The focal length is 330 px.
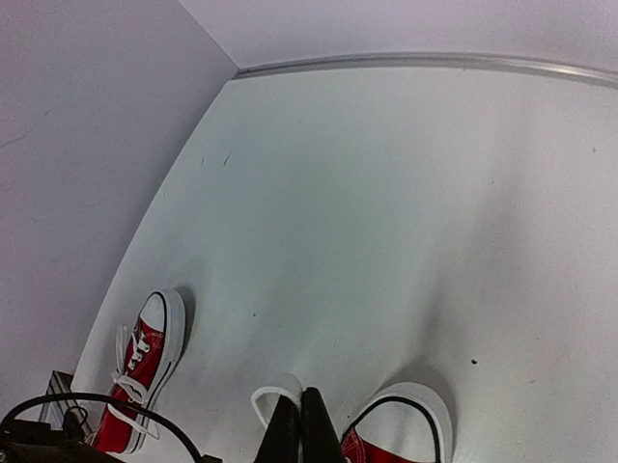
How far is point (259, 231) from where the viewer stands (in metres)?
0.403

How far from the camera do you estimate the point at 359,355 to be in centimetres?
27.9

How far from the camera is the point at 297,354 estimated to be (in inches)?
12.15

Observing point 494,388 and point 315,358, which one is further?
point 315,358

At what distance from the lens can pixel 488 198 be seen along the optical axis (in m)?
0.277

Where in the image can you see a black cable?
[101,399]

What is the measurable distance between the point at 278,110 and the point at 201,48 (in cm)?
28.0

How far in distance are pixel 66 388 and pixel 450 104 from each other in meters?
0.792

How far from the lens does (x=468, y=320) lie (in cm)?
24.5

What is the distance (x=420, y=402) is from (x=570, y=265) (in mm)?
168

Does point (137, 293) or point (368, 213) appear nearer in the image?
point (368, 213)

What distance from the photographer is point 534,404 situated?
188 millimetres

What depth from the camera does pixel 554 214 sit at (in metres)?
0.237

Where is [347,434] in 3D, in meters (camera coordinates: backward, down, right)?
(-0.219, 0.153, 0.034)

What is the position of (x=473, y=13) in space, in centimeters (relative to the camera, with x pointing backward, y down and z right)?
(-32.2, -28.0, 21.8)

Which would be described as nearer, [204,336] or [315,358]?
[315,358]

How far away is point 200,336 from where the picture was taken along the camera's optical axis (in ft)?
1.243

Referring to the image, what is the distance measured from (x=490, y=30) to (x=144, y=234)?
2.048 feet
